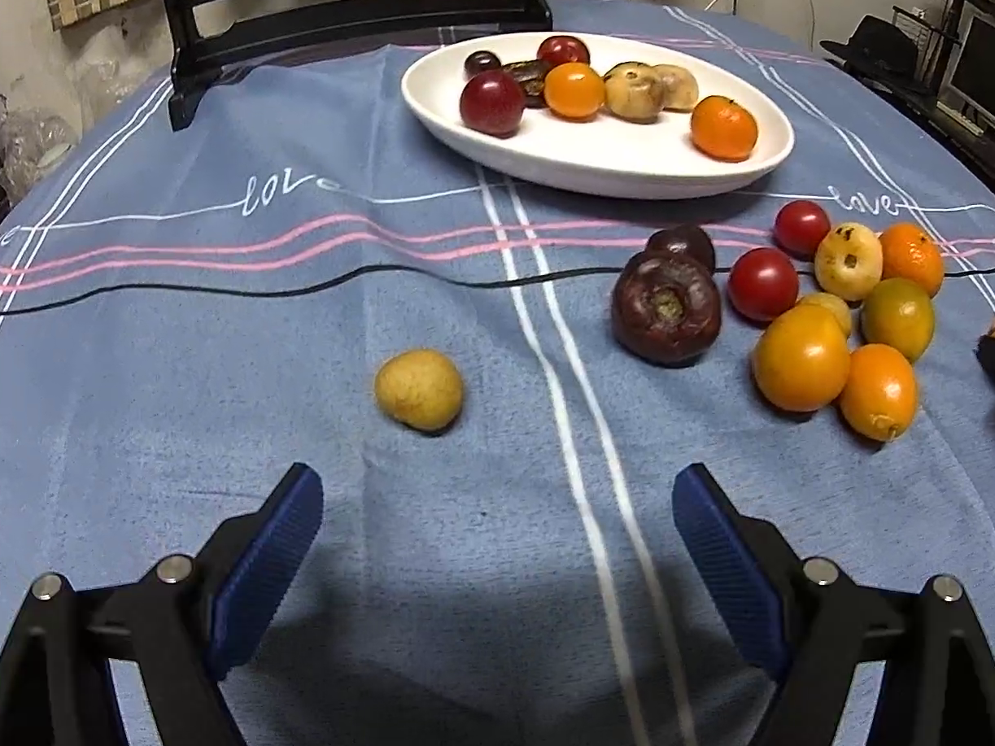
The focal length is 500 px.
If this photo were printed on thin paper and viewed through the back against a light, would the lone small yellow fruit near (417, 388) appear to the right or left of the dark purple fruit near (665, 320)?
Answer: Right
If you packed items into a bag while scanning the picture left to right, would the dark purple fruit near (665, 320) go in after the lone small yellow fruit near (417, 388)?
Answer: Yes
